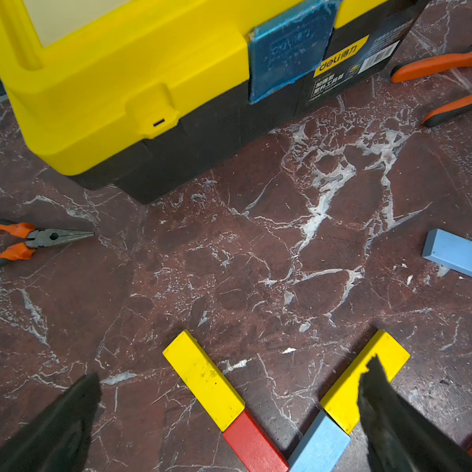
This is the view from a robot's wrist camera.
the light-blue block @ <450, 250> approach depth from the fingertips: 16.6 cm.
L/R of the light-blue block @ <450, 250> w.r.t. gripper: Right.
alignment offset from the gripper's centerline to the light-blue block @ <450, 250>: 22.2 cm right, 4.5 cm down.
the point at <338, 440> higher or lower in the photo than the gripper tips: Lower.
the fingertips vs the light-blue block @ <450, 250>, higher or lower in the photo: Lower.
